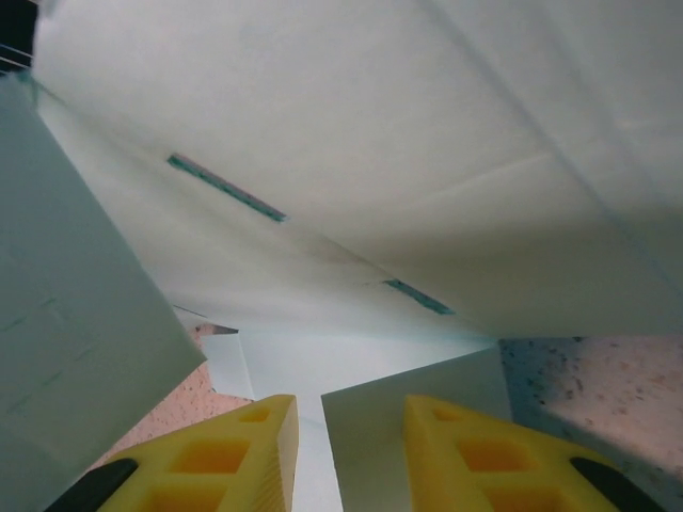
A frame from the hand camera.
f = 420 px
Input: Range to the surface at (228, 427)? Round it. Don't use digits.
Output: Seven centimetres
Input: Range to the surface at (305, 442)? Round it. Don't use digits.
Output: Twenty centimetres
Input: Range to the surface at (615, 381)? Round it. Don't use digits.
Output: Eleven centimetres
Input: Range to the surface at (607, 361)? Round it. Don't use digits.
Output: Eleven centimetres
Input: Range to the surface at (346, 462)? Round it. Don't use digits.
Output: Eight centimetres
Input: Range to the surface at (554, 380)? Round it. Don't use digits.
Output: Twelve centimetres
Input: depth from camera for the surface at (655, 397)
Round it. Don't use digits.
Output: Eleven centimetres
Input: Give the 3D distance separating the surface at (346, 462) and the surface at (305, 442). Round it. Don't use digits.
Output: Twelve centimetres
